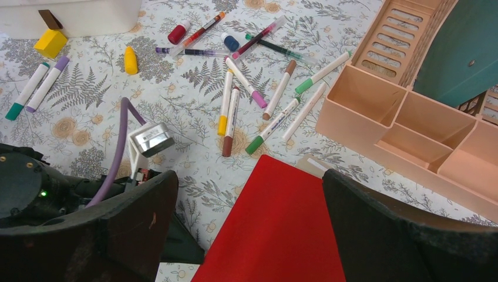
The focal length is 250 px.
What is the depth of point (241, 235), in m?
0.311
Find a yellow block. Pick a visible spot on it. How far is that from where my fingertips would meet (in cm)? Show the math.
Where the fingertips would meet: at (250, 175), depth ≈ 14.9 cm
Yellow block: at (52, 41), depth ≈ 47.8 cm
Ahead = object depth - fingertip depth = 47.8 - 14.9 = 32.9 cm
Right of the fingertips ≈ -37.8 cm
Down from the fingertips ≈ -21.4 cm
Distance = √(ahead² + right² + down²) = √(32.9² + (-37.8)² + (-21.4)²) = 54.5 cm
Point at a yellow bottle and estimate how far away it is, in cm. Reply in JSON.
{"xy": [130, 57], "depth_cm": 45.8}
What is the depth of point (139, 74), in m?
0.461
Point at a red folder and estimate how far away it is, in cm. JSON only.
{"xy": [273, 246], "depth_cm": 30.5}
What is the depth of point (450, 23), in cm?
36.8
